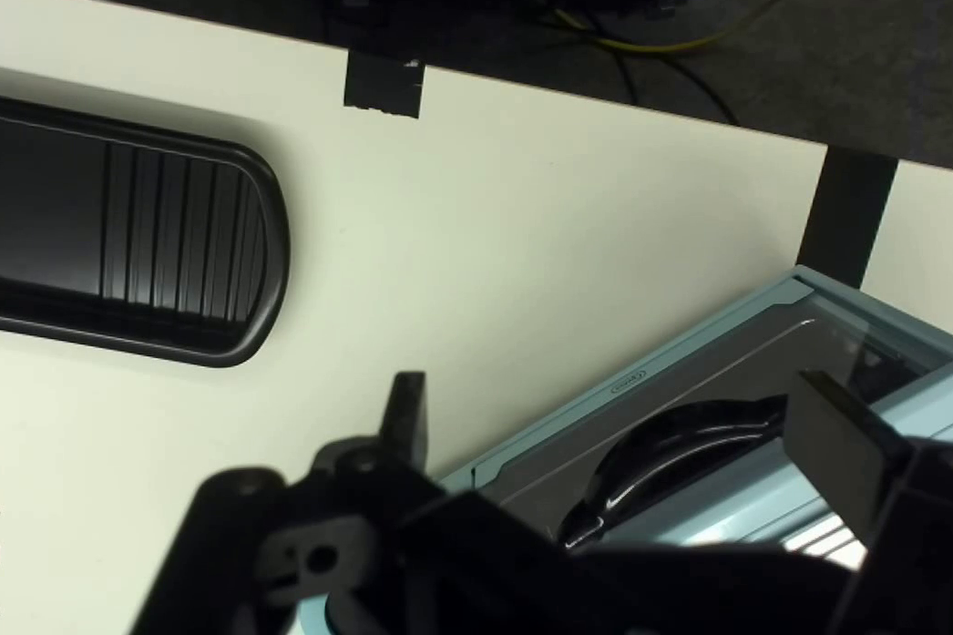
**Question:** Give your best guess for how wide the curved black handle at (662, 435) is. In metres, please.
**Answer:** 0.037m

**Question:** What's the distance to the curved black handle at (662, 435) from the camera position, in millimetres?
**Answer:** 308mm

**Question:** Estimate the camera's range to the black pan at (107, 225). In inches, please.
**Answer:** 17.9in

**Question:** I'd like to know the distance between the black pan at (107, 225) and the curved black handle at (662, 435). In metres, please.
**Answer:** 0.385m

